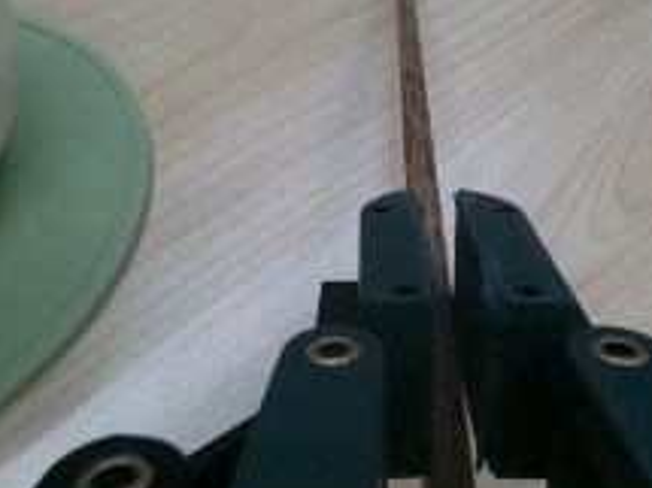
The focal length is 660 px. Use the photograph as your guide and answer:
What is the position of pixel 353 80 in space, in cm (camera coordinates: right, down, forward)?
(0.9, -5.1, 20.4)

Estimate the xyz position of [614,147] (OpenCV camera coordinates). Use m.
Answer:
(0.086, -0.029, 0.188)

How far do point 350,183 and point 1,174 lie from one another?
0.298 ft

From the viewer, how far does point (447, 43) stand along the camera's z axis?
0.707 ft

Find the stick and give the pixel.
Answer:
[416, 134]

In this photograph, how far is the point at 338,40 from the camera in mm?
215

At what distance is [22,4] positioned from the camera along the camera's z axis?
225mm

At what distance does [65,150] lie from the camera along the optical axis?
0.18m

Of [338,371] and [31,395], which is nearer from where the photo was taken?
[338,371]

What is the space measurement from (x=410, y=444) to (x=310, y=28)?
170mm

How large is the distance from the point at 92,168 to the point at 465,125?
0.10 m

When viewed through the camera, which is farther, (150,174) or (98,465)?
(150,174)

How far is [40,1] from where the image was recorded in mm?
226

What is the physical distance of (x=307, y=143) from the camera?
0.618 ft

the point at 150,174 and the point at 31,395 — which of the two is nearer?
the point at 31,395

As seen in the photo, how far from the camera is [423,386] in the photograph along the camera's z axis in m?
0.08

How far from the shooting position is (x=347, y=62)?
20.9 centimetres
